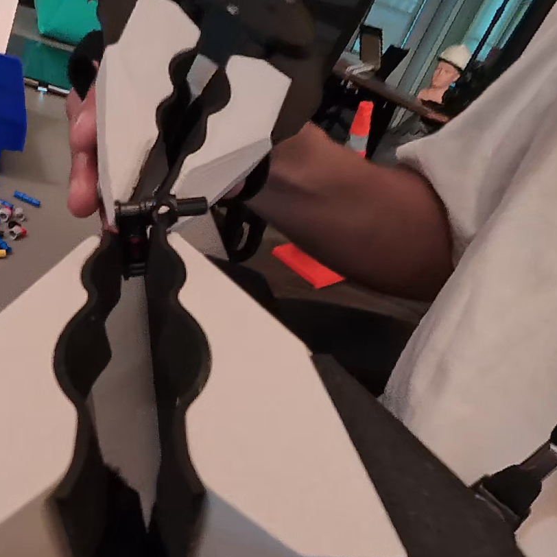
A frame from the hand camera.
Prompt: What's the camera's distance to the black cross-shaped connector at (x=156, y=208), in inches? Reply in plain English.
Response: The black cross-shaped connector at (x=156, y=208) sits 5.7 in from the camera.

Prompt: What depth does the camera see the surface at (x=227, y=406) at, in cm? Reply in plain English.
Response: The surface at (x=227, y=406) sits 8.6 cm from the camera.

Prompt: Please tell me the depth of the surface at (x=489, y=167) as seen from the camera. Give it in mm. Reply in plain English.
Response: The camera is separated from the surface at (x=489, y=167) by 407 mm.

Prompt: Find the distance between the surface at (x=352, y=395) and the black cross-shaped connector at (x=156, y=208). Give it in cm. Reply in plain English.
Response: The distance of the surface at (x=352, y=395) from the black cross-shaped connector at (x=156, y=208) is about 7.7 cm.

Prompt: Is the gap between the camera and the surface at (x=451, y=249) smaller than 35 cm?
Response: no

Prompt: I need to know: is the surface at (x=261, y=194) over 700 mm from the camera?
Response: no

